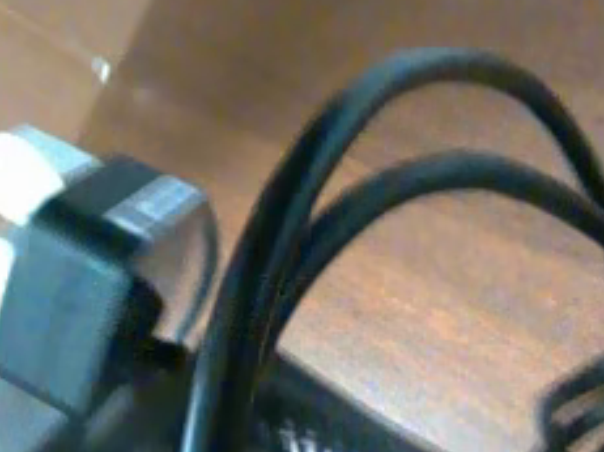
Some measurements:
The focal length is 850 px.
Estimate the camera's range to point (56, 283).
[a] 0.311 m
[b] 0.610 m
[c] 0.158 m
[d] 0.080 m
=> [c] 0.158 m
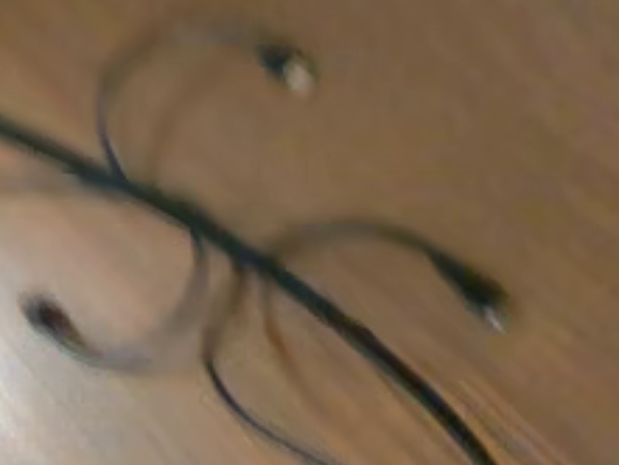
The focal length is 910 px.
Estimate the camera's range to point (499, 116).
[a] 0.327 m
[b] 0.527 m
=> [b] 0.527 m
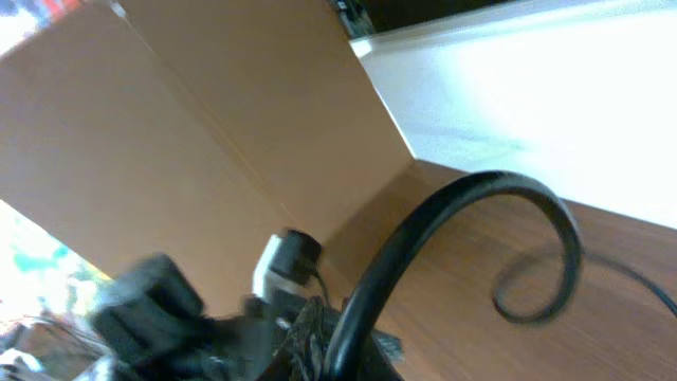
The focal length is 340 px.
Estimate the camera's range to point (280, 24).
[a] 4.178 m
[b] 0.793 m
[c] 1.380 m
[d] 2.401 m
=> [b] 0.793 m
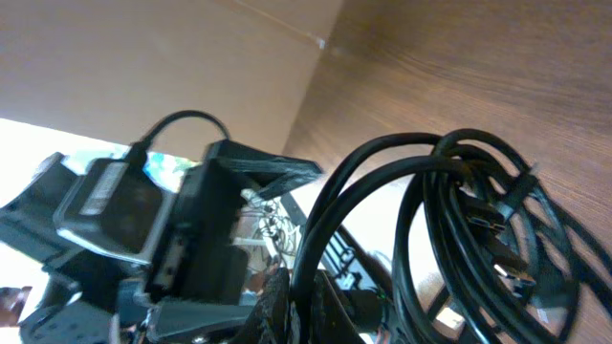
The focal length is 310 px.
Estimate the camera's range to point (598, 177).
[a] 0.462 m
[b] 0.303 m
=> [b] 0.303 m
